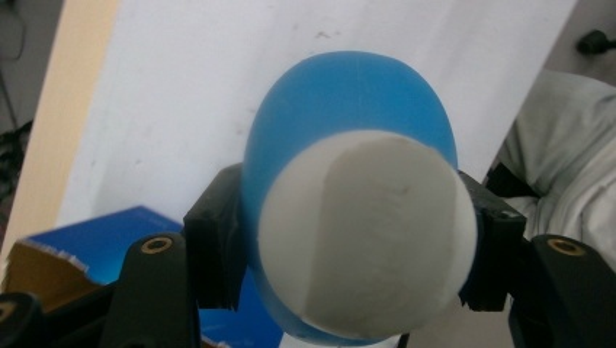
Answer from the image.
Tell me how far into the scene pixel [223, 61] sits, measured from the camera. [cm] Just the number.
39.0
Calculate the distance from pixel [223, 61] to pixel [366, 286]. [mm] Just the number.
383
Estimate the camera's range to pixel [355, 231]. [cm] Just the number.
6.2
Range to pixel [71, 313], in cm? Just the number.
6.5
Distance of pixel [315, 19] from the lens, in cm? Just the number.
37.0
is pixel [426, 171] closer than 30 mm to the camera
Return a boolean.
False
